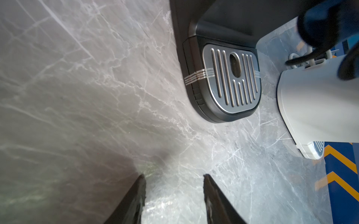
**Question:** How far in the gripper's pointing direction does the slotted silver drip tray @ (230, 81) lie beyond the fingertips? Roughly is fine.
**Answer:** 3 in.

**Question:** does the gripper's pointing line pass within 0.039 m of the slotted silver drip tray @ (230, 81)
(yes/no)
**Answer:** No.

